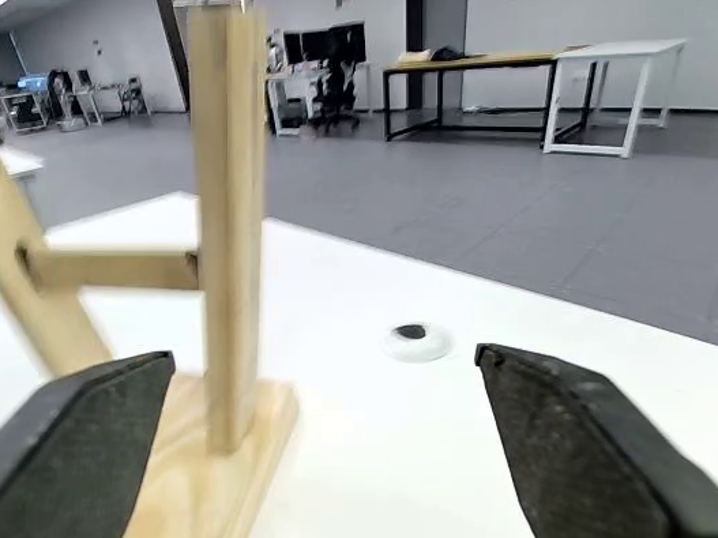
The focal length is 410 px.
> Depth to the spot at pixel column 243, row 526, please.
Approximately 203 millimeters.
> So how far is the spot at pixel column 117, row 452 from the spot at pixel column 403, row 432?
Just about 213 millimeters.
> Which one's further back, the spot at pixel column 117, row 452 or the spot at pixel column 380, row 373?
That would be the spot at pixel column 380, row 373.
> how far is it the spot at pixel column 537, row 309 to the spot at pixel column 380, row 373
My estimate is 155 millimeters.
> From the camera, how far is the spot at pixel column 403, row 432?
Looks like 257 millimeters.
> Camera-to-spot at pixel column 556, row 360 range?
It's about 77 millimeters away.
> I want to know how far the spot at pixel column 556, row 360 is from the spot at pixel column 243, row 526.
Straight line: 199 millimeters.
